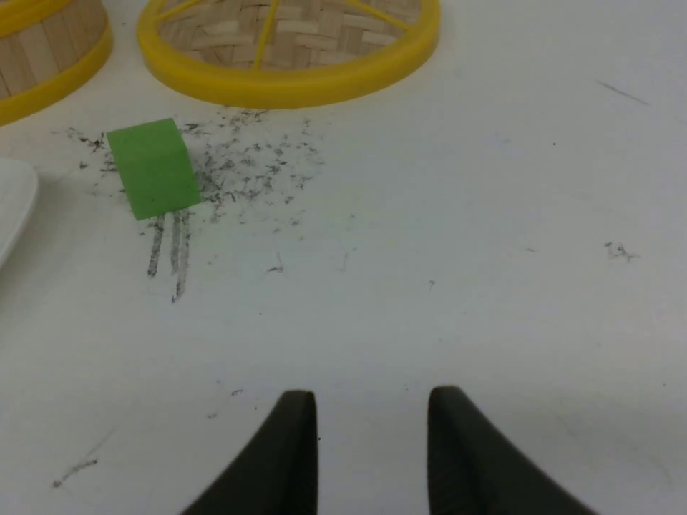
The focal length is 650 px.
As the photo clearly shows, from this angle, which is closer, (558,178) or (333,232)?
(333,232)

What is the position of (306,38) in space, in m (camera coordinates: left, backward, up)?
(0.024, -0.428, 0.143)

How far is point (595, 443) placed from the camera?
236 mm

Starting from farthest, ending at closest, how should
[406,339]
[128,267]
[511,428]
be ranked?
[128,267]
[406,339]
[511,428]

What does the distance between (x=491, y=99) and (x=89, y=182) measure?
249 mm

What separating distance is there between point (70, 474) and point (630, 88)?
0.39 metres

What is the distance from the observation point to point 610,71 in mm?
435

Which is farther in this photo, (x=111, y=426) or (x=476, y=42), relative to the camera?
(x=476, y=42)

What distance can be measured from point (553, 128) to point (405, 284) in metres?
0.16

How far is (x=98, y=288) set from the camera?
30.2cm

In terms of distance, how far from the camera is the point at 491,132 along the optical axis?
387mm

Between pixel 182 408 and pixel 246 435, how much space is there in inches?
1.15

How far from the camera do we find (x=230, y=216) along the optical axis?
33.8 centimetres

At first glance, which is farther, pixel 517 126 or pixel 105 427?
pixel 517 126

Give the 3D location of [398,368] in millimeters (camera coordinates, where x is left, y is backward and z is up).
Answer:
(-23, -263, -45)

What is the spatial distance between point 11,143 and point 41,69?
53 millimetres

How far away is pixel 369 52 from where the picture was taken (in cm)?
42.5

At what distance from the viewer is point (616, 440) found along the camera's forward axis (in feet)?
0.78

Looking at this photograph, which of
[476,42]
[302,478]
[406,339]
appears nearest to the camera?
[302,478]

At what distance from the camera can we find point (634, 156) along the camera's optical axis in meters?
0.36

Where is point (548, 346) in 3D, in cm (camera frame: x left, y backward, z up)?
(-8.5, -26.9, -3.7)

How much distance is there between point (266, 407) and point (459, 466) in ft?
0.56

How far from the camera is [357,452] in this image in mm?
236
